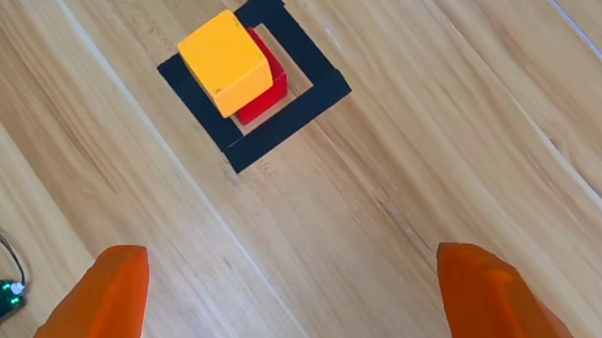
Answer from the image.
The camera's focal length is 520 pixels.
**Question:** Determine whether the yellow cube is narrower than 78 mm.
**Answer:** yes

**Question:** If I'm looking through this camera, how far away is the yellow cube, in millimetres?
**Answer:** I'd estimate 293 mm.

